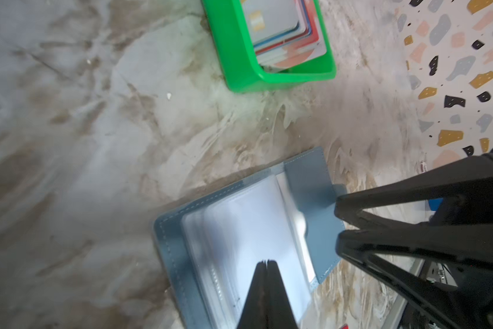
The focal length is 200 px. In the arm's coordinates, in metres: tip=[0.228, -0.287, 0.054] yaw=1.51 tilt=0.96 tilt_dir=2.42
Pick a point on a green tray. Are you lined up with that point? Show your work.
Green tray: pixel (247, 77)
Going straight down, the gripper lands at: (230, 259)
Error right in the image ≈ -0.009 m (measured parallel to the ground, though from here the point appears right of the landing spot)
Error up in the image ≈ 0.099 m
Image right, in the arm's axes = (cos(yaw), sin(yaw)) = (cos(1.51), sin(1.51)) = (0.061, 0.998)
Image up, in the arm's axes = (-sin(yaw), cos(yaw)) = (-0.998, 0.061)
Move = error right · image right + error up · image up = -0.009 · (0.061, 0.998) + 0.099 · (-0.998, 0.061) = (-0.099, -0.003) m
Target = tip + move = (0.228, -0.287) + (-0.099, -0.003) = (0.129, -0.290) m
Length of the move = √((-0.099)² + (-0.003)²) = 0.099 m
Lined up (within 0.02 m)? 0.099 ≥ 0.02, so no
